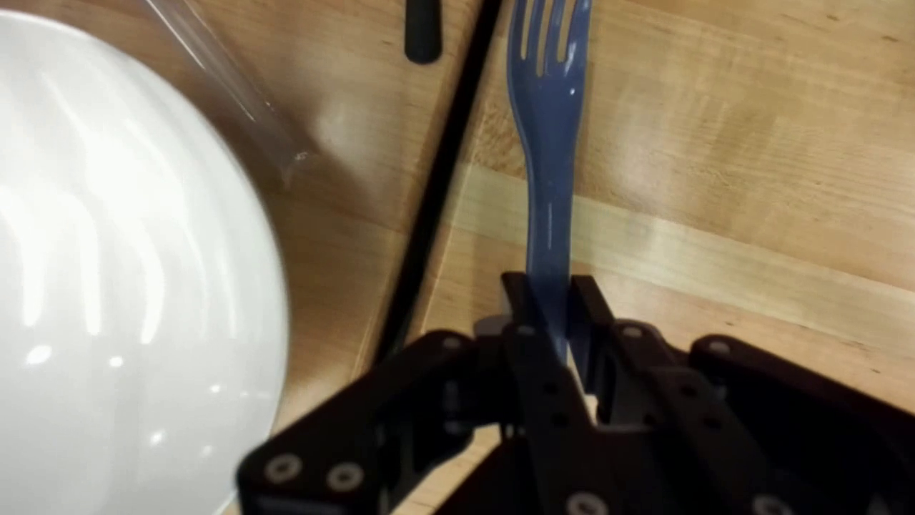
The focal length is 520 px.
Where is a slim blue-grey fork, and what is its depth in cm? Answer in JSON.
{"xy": [547, 94], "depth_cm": 17.1}
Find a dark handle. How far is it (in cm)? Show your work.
Position in the image: (417, 23)
Edge pixels: (404, 31), (441, 31)
Size in pixels = 441 - 404 = 37 px
True size ≈ 1.5 cm
Depth = focal length · true size / size in pixels = 520 · 1.5 / 37 = 21.1 cm
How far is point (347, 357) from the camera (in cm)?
23.3
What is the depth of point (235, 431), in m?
0.171
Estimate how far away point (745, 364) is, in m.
0.114
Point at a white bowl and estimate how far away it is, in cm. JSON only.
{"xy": [144, 310], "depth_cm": 21.1}
